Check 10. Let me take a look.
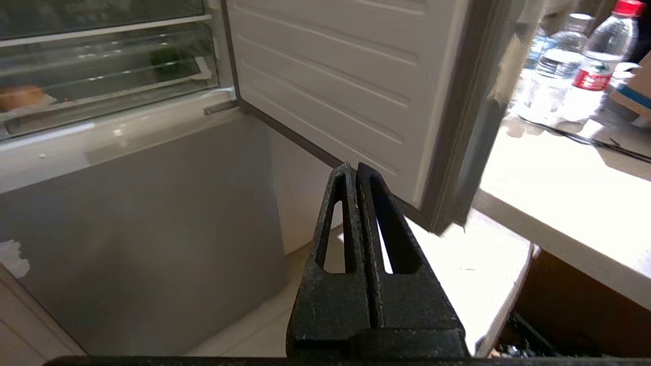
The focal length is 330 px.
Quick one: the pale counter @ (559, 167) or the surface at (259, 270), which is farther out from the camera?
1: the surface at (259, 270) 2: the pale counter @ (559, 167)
1
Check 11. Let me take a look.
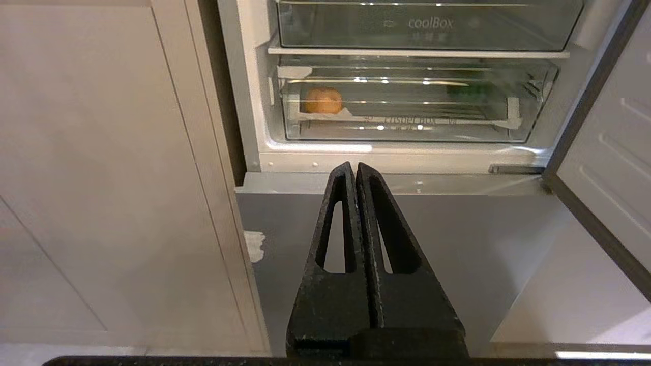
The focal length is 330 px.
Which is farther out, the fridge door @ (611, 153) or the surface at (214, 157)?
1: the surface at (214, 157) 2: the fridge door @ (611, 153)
1
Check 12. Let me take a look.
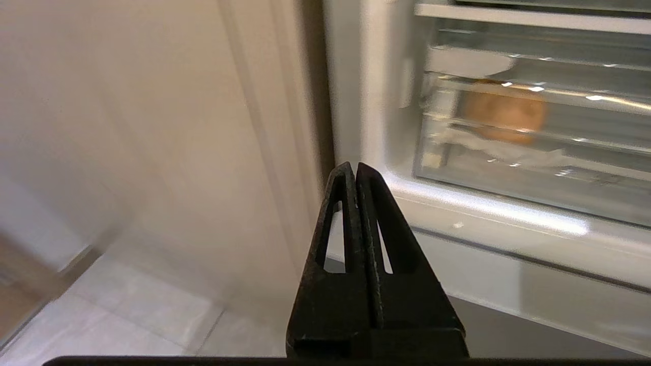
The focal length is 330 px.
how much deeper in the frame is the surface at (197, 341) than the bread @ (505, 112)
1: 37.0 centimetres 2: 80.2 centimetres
2
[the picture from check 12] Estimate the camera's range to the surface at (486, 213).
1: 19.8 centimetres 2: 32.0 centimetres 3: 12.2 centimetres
2
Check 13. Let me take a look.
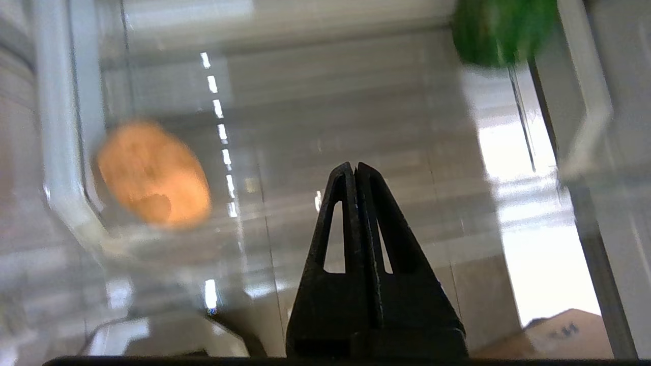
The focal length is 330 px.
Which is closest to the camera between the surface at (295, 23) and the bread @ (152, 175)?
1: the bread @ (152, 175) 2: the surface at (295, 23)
1
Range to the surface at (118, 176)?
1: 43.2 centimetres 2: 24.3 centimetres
2
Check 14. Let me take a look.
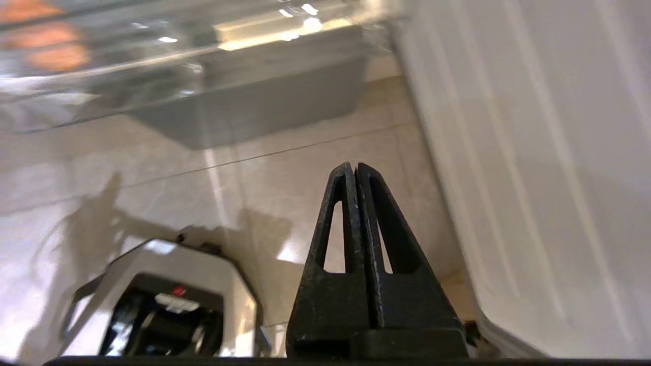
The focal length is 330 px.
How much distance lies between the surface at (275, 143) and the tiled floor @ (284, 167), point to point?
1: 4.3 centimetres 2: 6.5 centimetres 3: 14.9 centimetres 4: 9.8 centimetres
4
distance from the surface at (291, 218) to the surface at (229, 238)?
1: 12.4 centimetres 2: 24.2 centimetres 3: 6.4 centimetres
2
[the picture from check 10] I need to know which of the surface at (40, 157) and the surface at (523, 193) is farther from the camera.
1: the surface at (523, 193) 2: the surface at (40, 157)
2
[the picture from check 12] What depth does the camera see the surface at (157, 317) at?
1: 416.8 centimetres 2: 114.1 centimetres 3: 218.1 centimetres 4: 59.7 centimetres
2
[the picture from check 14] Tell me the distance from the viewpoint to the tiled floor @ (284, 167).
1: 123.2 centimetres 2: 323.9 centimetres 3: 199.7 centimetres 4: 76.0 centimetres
1
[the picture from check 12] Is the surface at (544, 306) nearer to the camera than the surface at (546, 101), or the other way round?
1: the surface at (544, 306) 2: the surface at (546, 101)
2
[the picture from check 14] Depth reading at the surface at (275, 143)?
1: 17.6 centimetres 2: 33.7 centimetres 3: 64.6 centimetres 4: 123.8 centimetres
4
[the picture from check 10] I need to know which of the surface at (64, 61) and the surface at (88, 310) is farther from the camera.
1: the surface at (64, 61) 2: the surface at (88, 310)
2
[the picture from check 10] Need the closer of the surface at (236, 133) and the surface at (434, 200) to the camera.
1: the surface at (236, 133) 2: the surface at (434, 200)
2
